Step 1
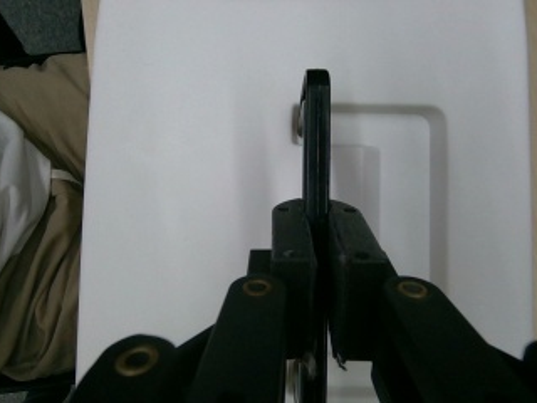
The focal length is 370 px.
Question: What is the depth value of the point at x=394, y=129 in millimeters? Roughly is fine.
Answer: 126

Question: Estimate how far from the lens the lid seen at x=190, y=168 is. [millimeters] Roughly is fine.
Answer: 136

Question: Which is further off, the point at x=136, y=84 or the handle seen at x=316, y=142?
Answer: point at x=136, y=84

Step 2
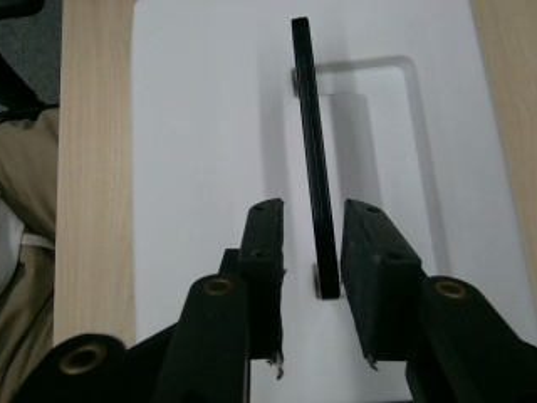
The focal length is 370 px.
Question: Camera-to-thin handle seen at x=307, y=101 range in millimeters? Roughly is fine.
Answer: 140

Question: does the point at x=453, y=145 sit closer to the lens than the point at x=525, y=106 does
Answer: Yes

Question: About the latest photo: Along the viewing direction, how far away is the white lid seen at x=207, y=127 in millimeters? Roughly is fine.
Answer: 186

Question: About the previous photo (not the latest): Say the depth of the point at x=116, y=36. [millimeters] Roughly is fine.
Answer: 138

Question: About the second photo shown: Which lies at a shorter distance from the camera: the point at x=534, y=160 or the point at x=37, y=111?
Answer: point at x=534, y=160

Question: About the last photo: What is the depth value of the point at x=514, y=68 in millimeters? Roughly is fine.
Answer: 315

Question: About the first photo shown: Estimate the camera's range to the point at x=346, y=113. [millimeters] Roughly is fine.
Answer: 128

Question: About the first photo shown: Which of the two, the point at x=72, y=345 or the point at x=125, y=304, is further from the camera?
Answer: point at x=72, y=345

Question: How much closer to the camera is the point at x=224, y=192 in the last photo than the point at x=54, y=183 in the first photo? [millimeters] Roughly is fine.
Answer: 262

